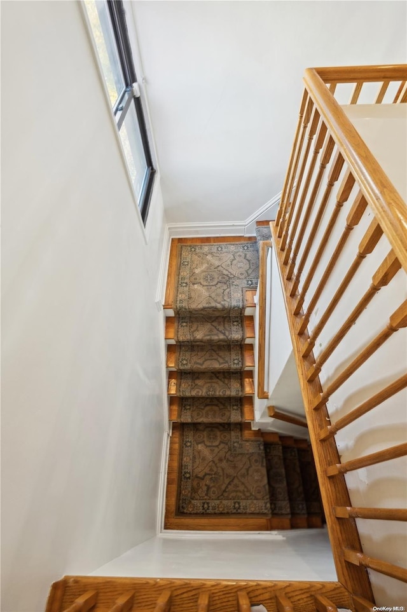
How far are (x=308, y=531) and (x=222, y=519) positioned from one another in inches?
31.4

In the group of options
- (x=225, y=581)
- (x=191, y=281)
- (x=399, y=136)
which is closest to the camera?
(x=225, y=581)

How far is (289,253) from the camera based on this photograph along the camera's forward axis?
1.58m

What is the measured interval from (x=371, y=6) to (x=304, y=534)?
3.95 m

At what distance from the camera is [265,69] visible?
218cm

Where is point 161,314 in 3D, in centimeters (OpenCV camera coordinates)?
(-40, 8, 269)

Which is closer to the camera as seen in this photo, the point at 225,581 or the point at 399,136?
the point at 225,581

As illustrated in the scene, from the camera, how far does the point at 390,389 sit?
0.71 m

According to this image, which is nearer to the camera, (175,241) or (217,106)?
(217,106)

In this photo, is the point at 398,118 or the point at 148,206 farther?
the point at 148,206

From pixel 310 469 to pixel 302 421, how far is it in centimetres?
85

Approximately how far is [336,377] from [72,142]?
1273 millimetres

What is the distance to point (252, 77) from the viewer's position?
2.22m

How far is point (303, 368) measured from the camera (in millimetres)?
1309

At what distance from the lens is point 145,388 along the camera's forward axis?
6.52 ft

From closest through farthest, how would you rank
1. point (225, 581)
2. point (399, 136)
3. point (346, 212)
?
point (225, 581)
point (346, 212)
point (399, 136)

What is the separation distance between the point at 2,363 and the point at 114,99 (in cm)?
189

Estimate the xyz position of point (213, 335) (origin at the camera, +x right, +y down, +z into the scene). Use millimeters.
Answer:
(96, 286, 2799)

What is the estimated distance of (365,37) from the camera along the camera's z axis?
199cm

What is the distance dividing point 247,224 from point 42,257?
2972 millimetres

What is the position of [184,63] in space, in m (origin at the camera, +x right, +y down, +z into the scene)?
(-0.14, -1.80, 2.13)

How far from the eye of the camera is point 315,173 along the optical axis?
156cm

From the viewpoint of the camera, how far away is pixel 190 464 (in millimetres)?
2707
